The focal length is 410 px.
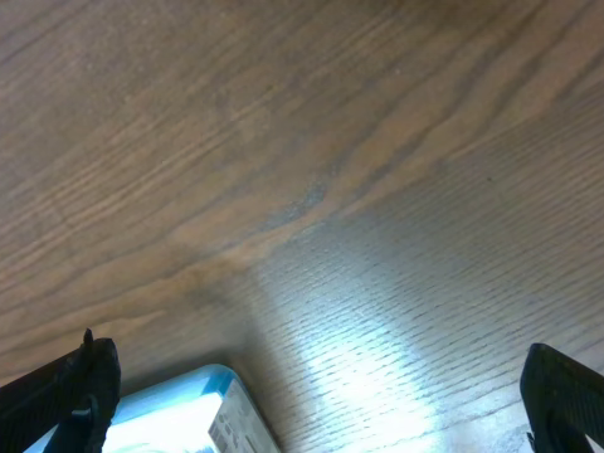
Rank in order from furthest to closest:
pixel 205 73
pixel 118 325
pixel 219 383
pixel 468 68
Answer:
pixel 118 325, pixel 219 383, pixel 205 73, pixel 468 68

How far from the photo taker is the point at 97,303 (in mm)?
303

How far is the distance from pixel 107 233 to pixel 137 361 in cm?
9.8

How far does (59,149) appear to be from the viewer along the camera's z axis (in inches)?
11.12

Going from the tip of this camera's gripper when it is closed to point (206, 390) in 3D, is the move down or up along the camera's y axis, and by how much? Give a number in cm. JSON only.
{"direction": "down", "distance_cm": 7.3}

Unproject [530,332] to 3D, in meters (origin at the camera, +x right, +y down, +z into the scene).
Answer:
(0.145, 0.068, 0.252)

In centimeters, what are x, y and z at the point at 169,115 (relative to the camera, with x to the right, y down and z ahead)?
(-8.5, -7.1, 26.4)

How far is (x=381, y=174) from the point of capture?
249mm

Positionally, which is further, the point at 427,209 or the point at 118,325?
the point at 118,325

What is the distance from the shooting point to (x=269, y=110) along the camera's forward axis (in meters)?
0.253

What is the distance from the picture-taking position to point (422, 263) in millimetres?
255

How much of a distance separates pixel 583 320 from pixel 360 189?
16.1cm

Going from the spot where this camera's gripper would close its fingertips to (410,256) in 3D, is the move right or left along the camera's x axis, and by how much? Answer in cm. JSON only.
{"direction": "right", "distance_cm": 6.5}

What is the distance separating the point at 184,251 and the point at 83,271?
80 millimetres

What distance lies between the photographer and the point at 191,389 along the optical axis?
280 millimetres

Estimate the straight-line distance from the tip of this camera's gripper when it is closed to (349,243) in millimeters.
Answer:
170

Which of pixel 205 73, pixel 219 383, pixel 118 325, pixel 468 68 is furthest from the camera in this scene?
pixel 118 325

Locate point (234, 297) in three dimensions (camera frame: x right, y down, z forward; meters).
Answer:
(-0.046, 0.049, 0.283)

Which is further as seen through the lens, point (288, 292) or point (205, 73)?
point (288, 292)

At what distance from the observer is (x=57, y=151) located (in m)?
0.283

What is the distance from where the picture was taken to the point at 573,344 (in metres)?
0.249

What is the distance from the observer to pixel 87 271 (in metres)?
0.298

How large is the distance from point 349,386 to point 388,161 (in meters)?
0.156

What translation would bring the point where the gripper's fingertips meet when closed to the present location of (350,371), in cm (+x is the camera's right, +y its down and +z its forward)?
(3.0, 6.5, 18.5)

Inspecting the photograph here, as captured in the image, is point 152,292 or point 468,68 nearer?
point 468,68

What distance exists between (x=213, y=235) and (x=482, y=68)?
19.5 cm

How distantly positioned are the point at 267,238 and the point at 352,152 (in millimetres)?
78
